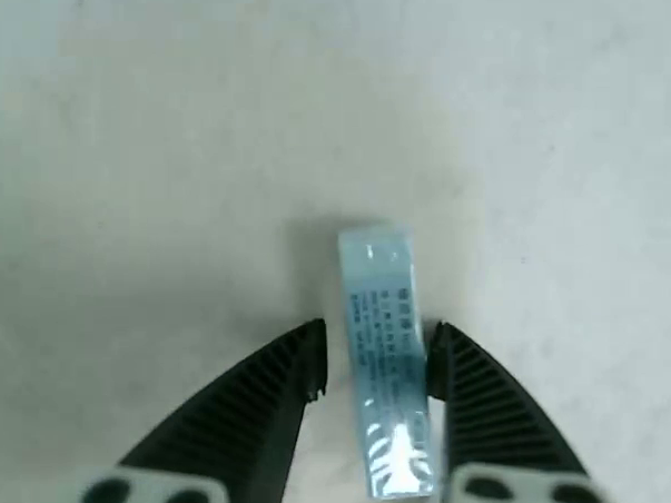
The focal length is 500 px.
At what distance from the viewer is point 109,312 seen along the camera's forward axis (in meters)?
0.134

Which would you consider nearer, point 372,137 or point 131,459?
point 131,459

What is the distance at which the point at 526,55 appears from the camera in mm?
129

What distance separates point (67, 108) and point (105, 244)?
0.034 metres

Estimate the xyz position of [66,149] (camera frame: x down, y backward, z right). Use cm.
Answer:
(-2.5, -12.7, -6.6)

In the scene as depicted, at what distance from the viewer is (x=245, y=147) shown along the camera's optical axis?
129 mm

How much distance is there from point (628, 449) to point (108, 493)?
0.144 meters

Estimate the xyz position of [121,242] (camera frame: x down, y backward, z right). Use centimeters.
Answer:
(-0.2, -13.1, -5.4)

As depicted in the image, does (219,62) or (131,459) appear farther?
(219,62)

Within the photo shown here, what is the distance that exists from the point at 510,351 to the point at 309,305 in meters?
0.059

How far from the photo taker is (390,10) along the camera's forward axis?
12.5cm

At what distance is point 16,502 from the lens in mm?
139

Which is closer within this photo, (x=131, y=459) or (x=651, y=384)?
(x=131, y=459)

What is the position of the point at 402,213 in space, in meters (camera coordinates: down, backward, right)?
(-0.010, -0.134, 0.018)

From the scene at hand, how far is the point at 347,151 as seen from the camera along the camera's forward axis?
13.1 cm

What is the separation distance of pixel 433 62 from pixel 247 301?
0.079 meters

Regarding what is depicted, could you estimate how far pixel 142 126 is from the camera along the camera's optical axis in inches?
5.00

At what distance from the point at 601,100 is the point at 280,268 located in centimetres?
9.7

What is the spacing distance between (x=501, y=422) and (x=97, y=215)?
0.349 feet

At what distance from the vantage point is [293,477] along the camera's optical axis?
0.475 ft

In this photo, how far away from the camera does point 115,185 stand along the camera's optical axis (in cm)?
12.9
